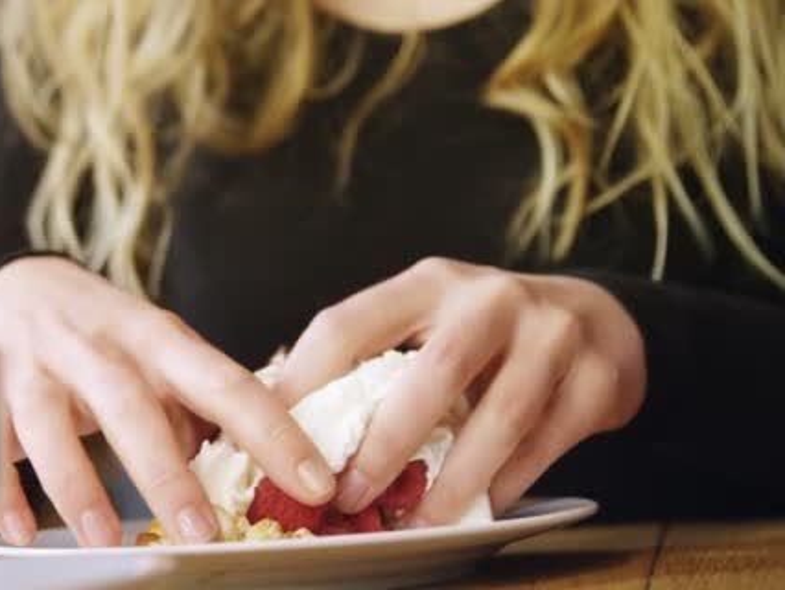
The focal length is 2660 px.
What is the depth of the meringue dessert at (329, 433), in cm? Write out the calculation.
Opposite edges: (191, 460), (455, 438)
True size ≈ 8.1 cm
Apparent size = √((455 − 191)² + (460 − 438)²) = 265 px
Distance = focal length × true size ÷ apparent size = 2660 × 8.1 ÷ 265 = 81.3 cm
